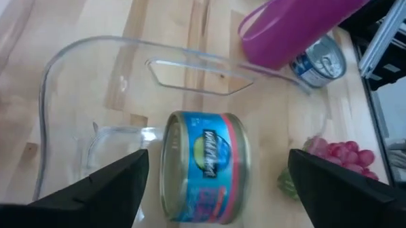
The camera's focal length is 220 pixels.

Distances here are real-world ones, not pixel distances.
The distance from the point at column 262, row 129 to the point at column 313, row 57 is 0.14 metres.
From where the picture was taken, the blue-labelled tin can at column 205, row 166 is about 0.13 metres away.
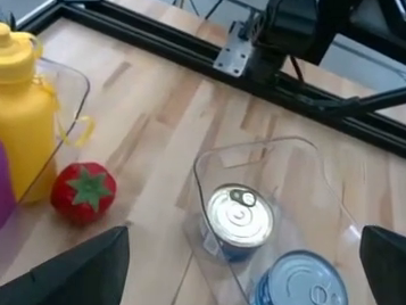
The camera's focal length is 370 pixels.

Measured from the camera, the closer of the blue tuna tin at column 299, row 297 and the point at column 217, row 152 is the blue tuna tin at column 299, row 297.
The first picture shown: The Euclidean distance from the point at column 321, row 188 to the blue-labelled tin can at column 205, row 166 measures 0.06 metres.
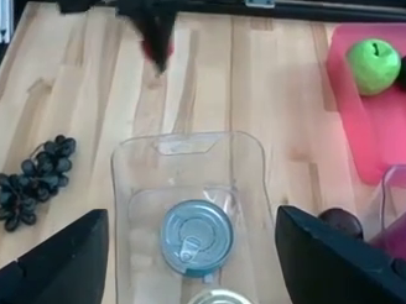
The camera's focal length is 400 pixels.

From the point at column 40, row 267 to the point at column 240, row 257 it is 0.44 metres.
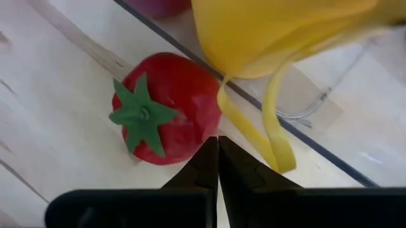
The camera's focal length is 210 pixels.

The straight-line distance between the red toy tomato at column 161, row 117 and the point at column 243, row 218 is 0.06 metres.
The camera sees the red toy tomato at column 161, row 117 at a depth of 0.10 metres.
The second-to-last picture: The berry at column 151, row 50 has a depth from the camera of 0.43 metres.
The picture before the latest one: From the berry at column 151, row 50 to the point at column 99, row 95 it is 0.21 metres.
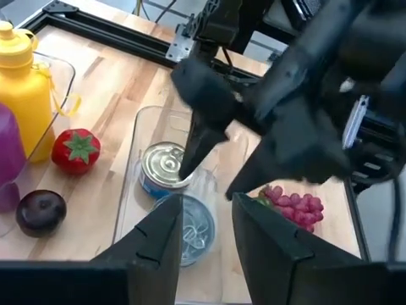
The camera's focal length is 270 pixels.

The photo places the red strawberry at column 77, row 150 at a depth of 0.37 metres.
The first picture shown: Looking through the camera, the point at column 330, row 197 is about 0.08 metres away.
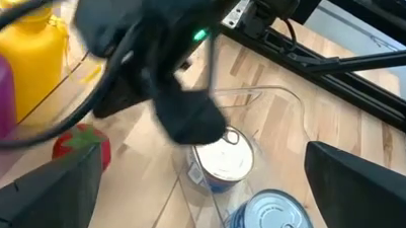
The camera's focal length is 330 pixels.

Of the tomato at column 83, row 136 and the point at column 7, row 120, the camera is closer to the point at column 7, row 120.
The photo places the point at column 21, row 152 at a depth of 0.38 metres.
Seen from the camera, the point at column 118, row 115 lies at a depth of 0.46 metres.
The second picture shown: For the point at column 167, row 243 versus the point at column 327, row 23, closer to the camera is the point at column 167, row 243.
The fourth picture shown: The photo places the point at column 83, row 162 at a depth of 0.17 metres.
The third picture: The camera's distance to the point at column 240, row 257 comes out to 0.49 metres.
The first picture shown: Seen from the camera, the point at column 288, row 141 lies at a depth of 0.28 metres.
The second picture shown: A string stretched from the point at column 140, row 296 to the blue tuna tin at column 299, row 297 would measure 0.16 metres.
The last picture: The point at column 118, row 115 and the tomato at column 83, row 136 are 0.09 metres apart.
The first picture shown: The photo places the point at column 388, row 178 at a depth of 0.33 metres.
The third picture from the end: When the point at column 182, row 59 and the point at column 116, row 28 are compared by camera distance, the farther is the point at column 116, row 28.
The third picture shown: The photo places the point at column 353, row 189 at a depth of 0.56 metres.
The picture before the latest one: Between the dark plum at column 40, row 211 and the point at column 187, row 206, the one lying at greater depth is the point at column 187, row 206.
